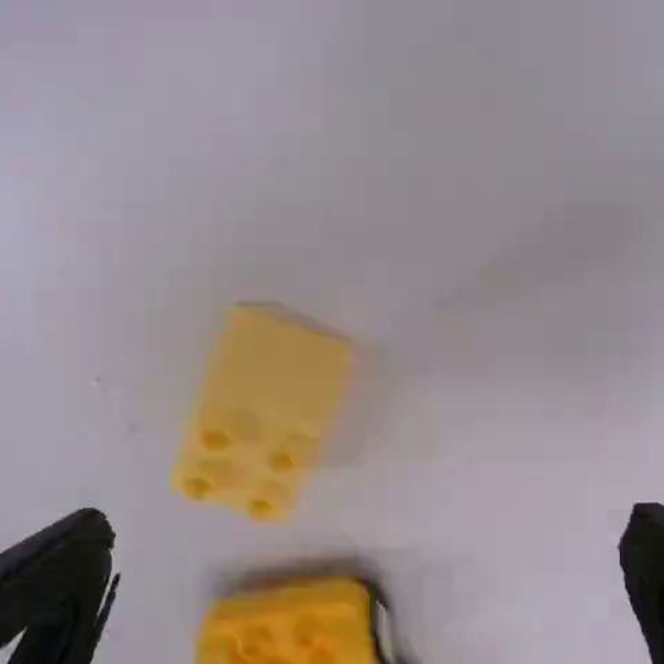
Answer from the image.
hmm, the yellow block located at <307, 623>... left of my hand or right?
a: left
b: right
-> a
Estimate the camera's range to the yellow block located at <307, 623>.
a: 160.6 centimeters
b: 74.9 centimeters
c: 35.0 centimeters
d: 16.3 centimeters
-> d
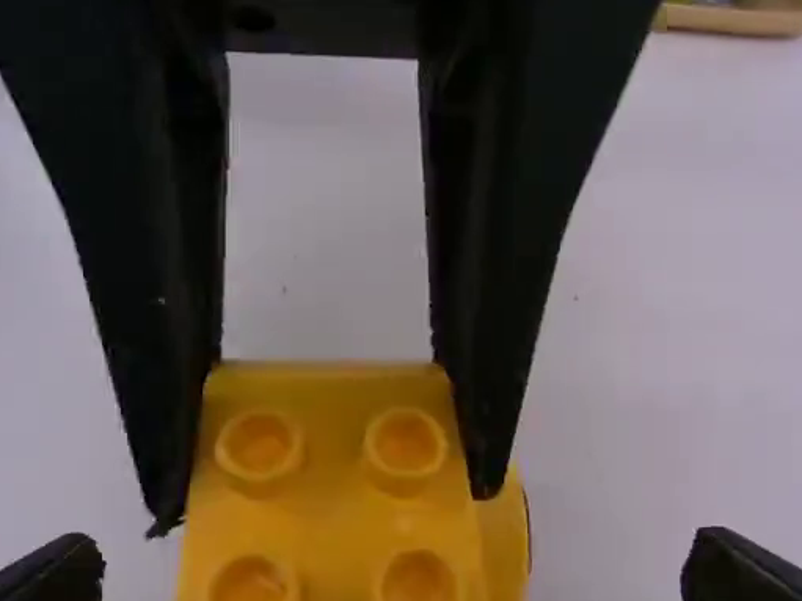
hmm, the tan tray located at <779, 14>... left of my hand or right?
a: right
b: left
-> a
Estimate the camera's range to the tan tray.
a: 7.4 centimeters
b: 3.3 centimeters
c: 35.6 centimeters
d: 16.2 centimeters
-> c
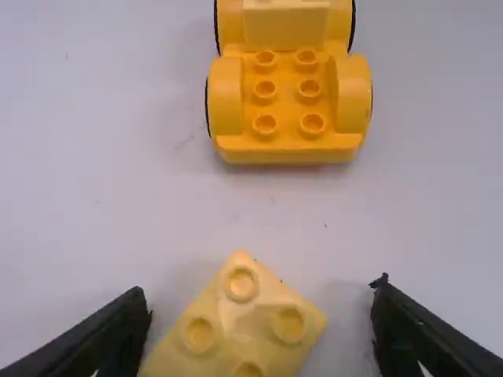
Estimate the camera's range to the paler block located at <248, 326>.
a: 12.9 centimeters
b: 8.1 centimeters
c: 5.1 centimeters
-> b
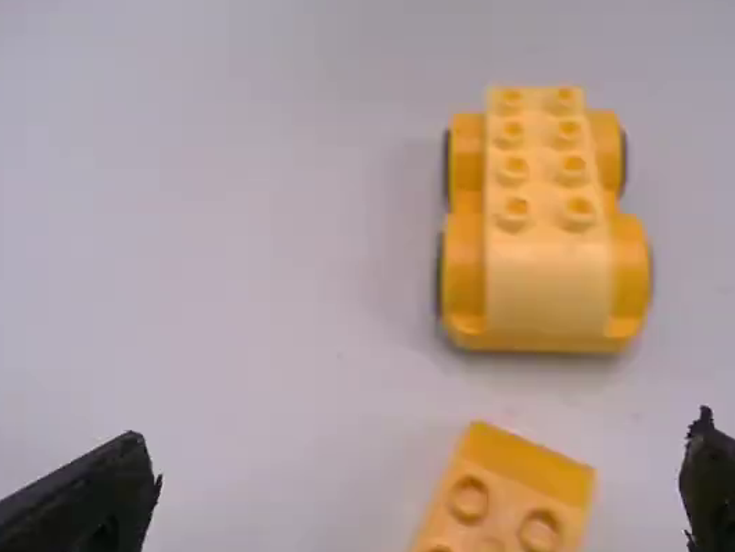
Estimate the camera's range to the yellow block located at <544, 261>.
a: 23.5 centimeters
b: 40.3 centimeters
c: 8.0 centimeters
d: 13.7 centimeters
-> d
